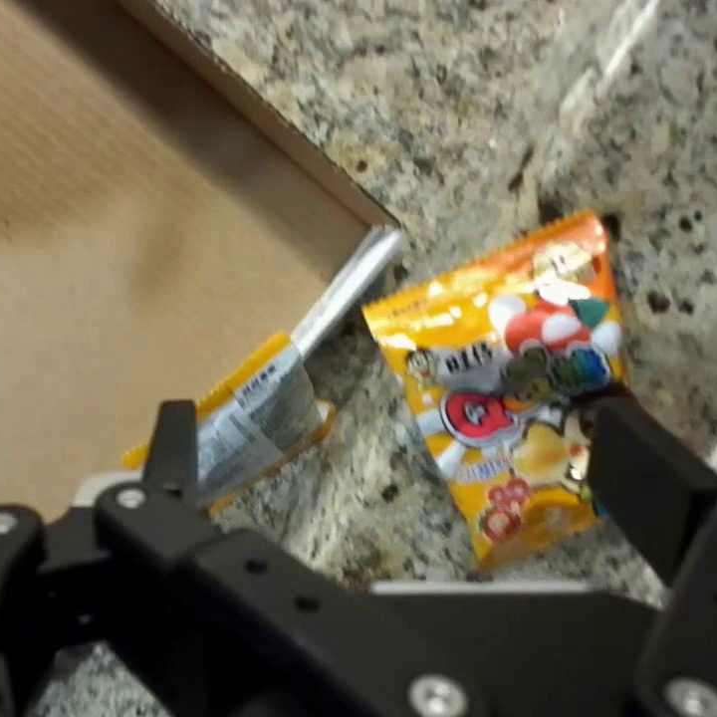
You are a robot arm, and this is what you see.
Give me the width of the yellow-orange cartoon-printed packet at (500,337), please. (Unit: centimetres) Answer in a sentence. In reality, the yellow-orange cartoon-printed packet at (500,337) is 7.4 cm wide.
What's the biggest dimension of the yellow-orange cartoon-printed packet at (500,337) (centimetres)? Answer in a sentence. The longest side of the yellow-orange cartoon-printed packet at (500,337) is approximately 10.9 cm.
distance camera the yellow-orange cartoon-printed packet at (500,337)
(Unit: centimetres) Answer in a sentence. The camera's distance to the yellow-orange cartoon-printed packet at (500,337) comes out to 26.4 cm.
